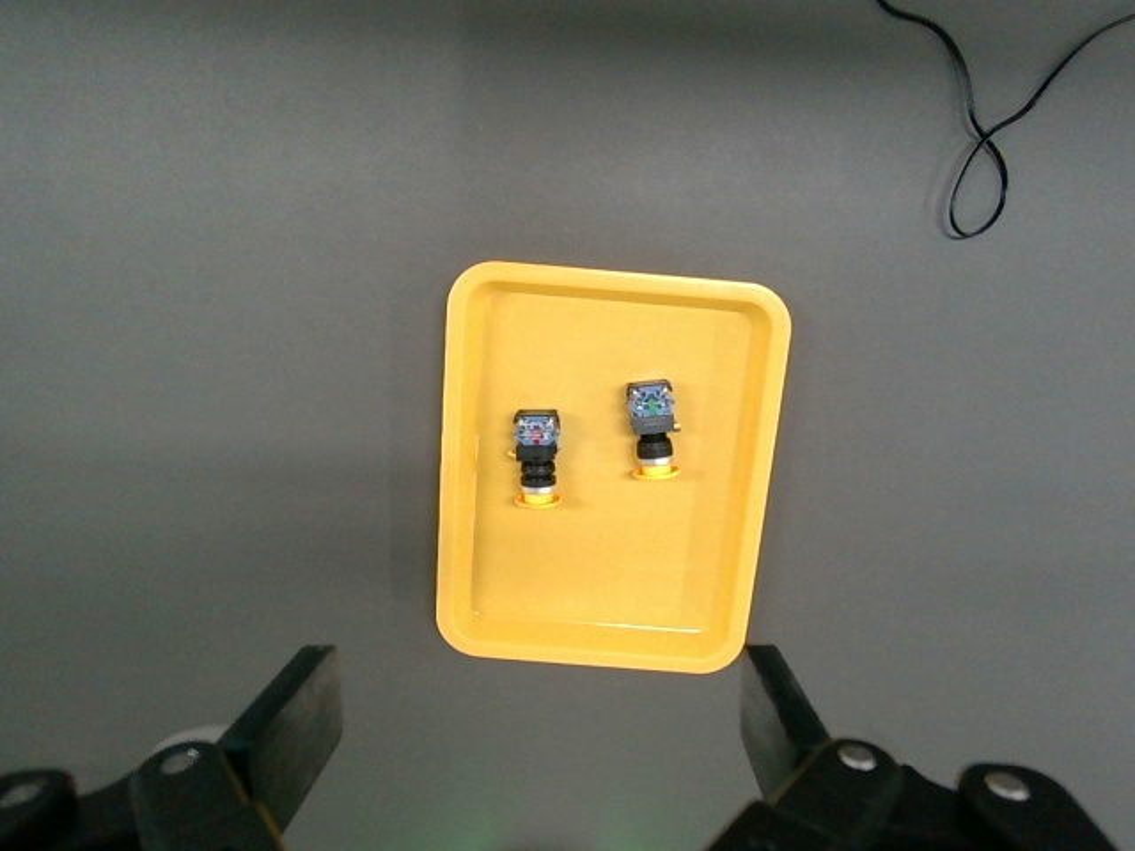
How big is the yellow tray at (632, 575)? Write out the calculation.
Physical size ≈ 33.0 cm
Edges: (591, 663), (622, 274)
Size in pixels = √((622 − 591)² + (663 − 274)²) = 390 px
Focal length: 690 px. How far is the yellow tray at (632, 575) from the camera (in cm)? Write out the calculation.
Distance from the camera = focal length × physical size / size in pixels = 690 × 33.0 / 390 = 58.4 cm
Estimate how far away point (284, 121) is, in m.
0.524
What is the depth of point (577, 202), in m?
0.534
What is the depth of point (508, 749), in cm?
64.4
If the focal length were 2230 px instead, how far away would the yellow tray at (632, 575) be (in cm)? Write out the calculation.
Distance from the camera = focal length × physical size / size in pixels = 2230 × 33.0 / 390 = 188.7 cm
